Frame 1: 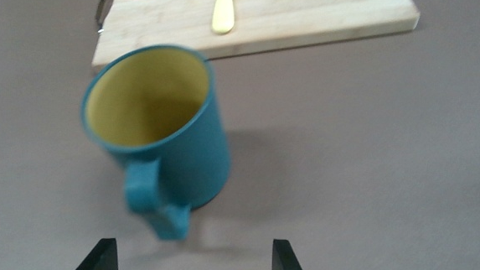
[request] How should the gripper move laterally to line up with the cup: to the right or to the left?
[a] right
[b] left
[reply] b
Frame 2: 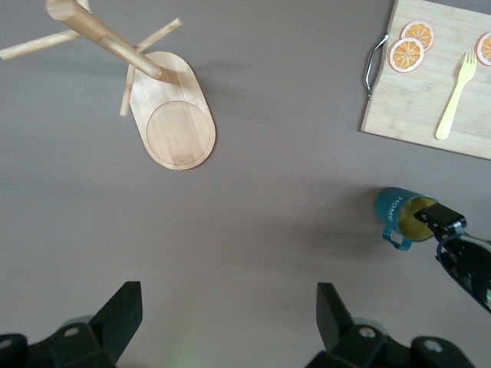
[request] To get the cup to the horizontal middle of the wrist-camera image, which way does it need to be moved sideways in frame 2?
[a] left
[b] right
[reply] a
